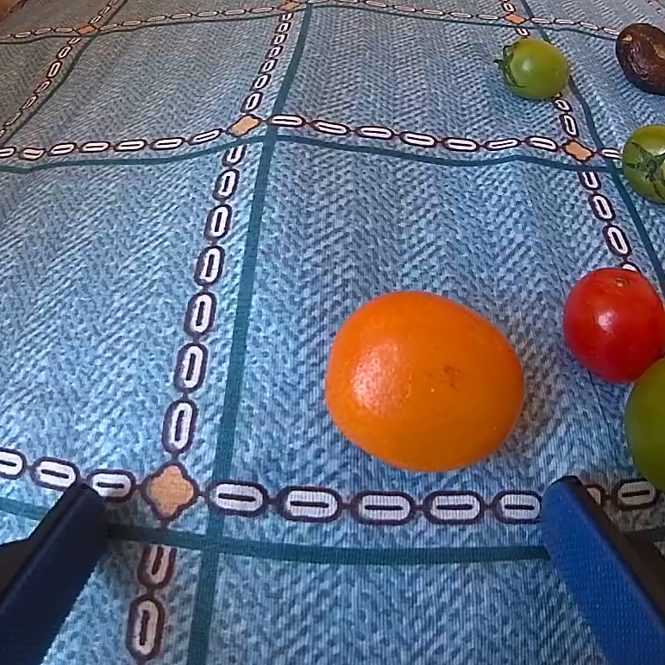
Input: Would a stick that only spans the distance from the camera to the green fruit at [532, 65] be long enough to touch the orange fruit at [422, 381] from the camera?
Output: yes
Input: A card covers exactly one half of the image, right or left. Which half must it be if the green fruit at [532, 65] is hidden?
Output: right
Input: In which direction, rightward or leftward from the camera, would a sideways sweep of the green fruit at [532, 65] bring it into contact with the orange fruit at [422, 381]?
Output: leftward
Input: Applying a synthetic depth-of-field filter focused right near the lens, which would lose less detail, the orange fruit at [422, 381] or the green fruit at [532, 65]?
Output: the orange fruit
